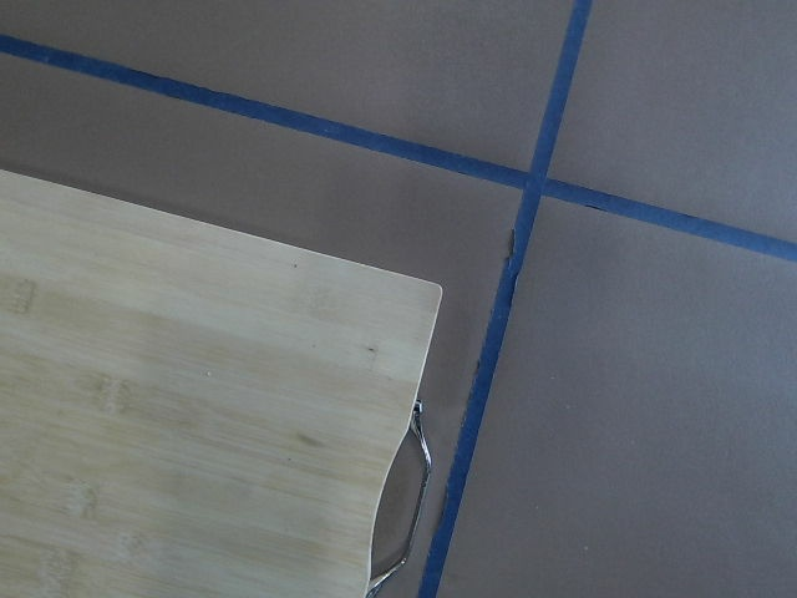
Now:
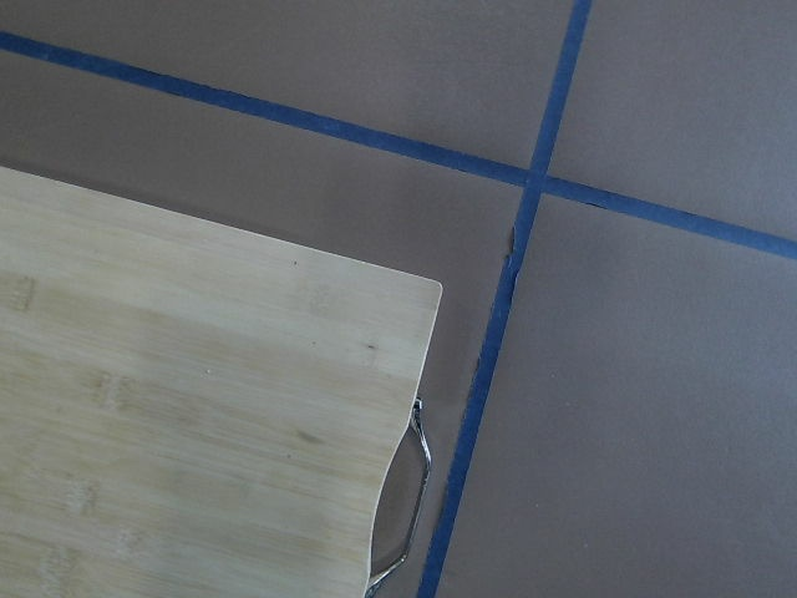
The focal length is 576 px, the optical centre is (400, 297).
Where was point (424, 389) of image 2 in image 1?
[424, 391]
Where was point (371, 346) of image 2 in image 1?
[371, 349]
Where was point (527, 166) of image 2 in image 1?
[527, 168]
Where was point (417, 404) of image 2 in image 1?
[417, 406]
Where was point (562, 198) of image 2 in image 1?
[561, 201]
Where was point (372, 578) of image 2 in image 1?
[373, 581]
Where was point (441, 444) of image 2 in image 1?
[441, 446]
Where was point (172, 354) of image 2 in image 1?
[172, 357]
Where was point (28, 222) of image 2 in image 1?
[27, 225]
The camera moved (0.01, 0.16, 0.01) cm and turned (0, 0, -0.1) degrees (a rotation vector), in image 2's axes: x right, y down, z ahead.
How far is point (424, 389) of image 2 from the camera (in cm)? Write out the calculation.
In image 1: (424, 391)
Lens distortion: small
Without the rotation = (424, 391) rotated by (0, 0, 0.1) degrees = (424, 391)
Shift in y = 391 - 389 = 2 px, too small to triangulate
Depth: about 32.5 cm
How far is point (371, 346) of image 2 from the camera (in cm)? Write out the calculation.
In image 1: (371, 349)
Lens distortion: small
Without the rotation = (371, 349) rotated by (0, 0, 0.1) degrees = (371, 349)
Shift in y = 349 - 346 = 3 px, too small to triangulate
Depth: about 31.5 cm
